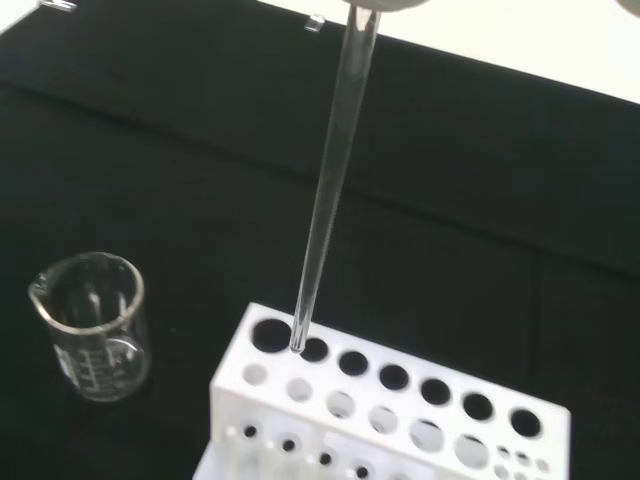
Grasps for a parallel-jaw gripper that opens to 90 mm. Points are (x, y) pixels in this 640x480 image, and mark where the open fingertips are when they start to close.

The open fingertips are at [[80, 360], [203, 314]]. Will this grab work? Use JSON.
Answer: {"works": false, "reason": "finger_hits_object"}

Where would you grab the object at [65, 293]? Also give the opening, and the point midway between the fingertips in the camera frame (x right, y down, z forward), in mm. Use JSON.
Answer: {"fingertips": [[25, 333], [158, 299]], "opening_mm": 90, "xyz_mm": [-163, 54, 438]}

